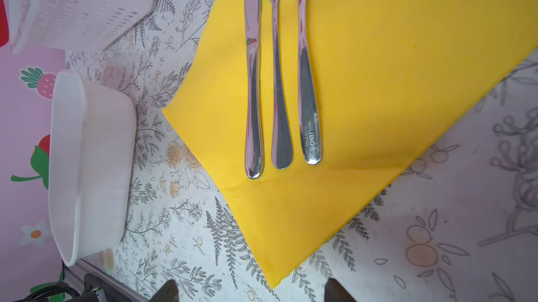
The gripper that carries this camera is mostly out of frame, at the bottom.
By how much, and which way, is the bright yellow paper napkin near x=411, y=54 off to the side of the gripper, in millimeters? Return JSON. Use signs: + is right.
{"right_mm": 84}
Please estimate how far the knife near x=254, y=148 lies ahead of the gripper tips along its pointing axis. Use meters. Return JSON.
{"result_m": 0.095}
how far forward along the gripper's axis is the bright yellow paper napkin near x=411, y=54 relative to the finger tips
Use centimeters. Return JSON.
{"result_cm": 5.9}
